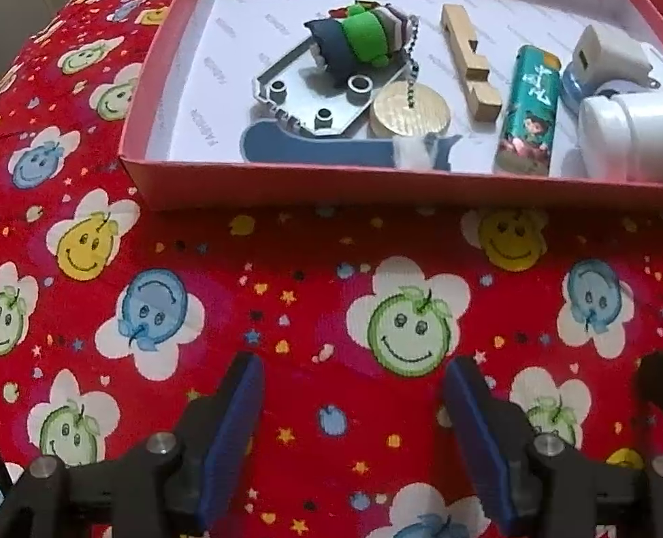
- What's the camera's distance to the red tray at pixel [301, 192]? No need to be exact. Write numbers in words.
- Five inches.
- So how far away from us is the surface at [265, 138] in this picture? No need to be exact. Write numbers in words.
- Five inches.
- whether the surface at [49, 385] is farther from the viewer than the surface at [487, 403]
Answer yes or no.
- Yes.
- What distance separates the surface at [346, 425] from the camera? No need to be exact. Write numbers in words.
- Five inches.
